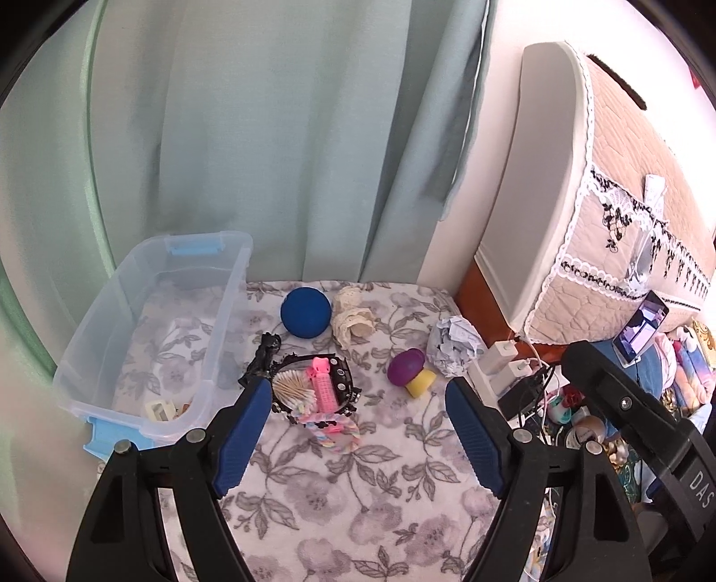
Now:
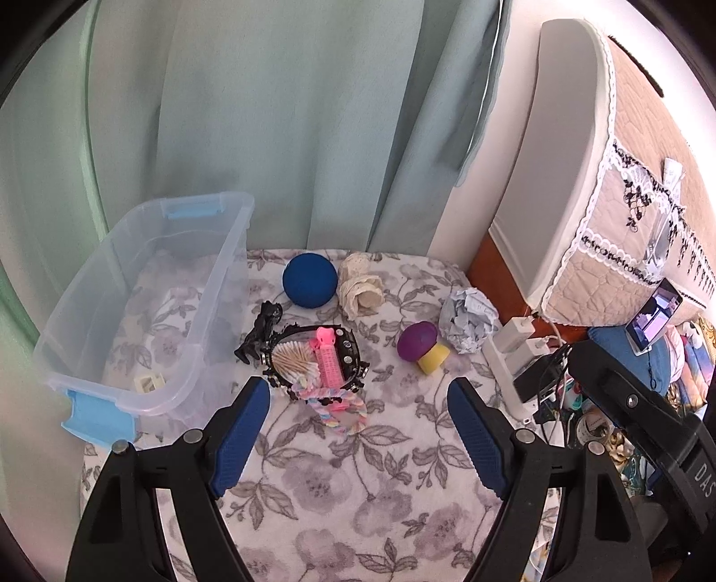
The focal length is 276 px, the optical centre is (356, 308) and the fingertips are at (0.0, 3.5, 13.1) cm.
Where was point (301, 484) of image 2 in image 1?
[302, 498]
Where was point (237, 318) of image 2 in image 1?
[239, 348]
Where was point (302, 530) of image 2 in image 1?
[303, 539]
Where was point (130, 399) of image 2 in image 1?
[153, 427]
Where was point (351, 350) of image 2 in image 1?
[344, 378]
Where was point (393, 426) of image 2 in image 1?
[384, 445]
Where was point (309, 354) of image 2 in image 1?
[306, 382]
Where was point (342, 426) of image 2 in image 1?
[337, 446]
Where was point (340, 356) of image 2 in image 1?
[334, 383]
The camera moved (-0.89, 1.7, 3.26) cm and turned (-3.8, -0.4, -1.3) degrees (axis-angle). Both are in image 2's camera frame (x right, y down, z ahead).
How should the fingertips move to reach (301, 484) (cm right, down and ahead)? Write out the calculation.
In image 1: (302, 498)
Lens distortion: too large to triangulate
Depth ≈ 24.3 cm
Right of the camera ≈ -5.8 cm
Down from the camera ≈ 18.5 cm
Offset = (right, down, depth) - fingertips = (-5.8, 18.5, 24.3) - (0.0, 3.5, 13.1) = (-5.8, 15.0, 11.2) cm
Is that point where the fingertips would close? no
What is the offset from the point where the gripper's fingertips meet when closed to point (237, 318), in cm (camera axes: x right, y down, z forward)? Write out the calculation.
In image 1: (239, 348)
Lens distortion: too large to triangulate
Depth ≈ 33.7 cm
Right of the camera ≈ -15.6 cm
Down from the camera ≈ 1.3 cm
Offset = (right, down, depth) - fingertips = (-15.6, 1.3, 33.7) - (0.0, 3.5, 13.1) = (-15.6, -2.2, 20.6) cm
Is that point where the fingertips would close? no
